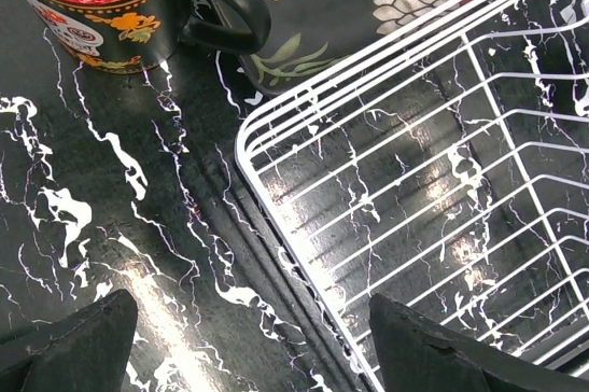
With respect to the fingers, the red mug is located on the left.
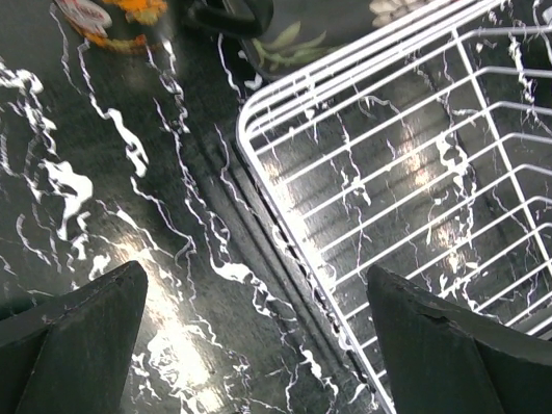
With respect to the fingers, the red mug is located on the left.
